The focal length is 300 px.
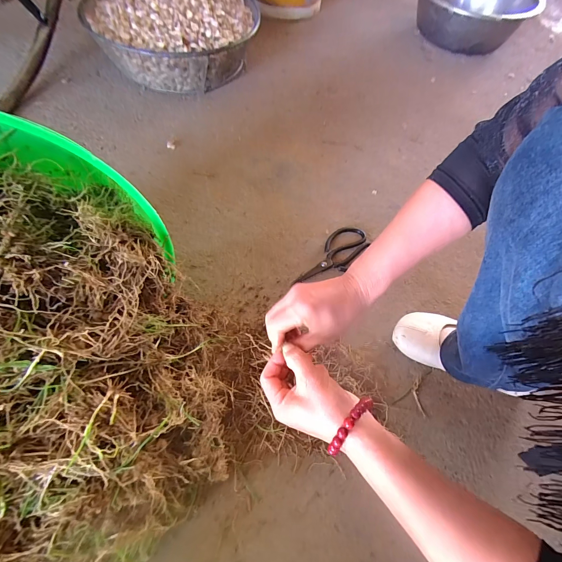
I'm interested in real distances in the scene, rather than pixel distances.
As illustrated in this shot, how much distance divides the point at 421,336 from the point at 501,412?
16.7cm

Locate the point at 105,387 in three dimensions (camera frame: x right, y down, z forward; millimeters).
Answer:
(-205, 126, 361)

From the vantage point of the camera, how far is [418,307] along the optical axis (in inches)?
21.25

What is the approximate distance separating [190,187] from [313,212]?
291 millimetres

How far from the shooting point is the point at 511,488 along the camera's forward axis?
0.40 m

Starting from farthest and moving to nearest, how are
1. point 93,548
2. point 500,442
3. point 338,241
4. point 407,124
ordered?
point 407,124, point 338,241, point 500,442, point 93,548

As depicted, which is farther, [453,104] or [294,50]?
[294,50]

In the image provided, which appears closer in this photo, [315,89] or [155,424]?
[155,424]

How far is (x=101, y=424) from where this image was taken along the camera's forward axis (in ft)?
1.10

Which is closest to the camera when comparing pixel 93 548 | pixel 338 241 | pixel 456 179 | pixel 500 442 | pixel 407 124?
pixel 456 179

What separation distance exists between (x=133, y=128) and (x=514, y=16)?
126.1cm

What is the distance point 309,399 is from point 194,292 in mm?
336

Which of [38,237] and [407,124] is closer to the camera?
[38,237]

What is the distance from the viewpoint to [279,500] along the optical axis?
0.40 m

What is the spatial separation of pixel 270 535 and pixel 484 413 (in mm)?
361

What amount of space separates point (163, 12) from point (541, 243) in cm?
100.1

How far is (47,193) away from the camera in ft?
1.31

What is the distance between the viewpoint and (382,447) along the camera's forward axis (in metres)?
0.25

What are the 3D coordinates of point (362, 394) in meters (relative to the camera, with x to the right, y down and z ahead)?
(0.126, 0.175, 0.450)

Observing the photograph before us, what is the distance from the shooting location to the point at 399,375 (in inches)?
19.09

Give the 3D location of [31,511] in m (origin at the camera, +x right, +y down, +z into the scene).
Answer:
(-0.265, 0.247, 0.330)

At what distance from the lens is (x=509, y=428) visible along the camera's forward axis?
438mm

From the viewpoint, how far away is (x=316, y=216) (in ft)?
2.13
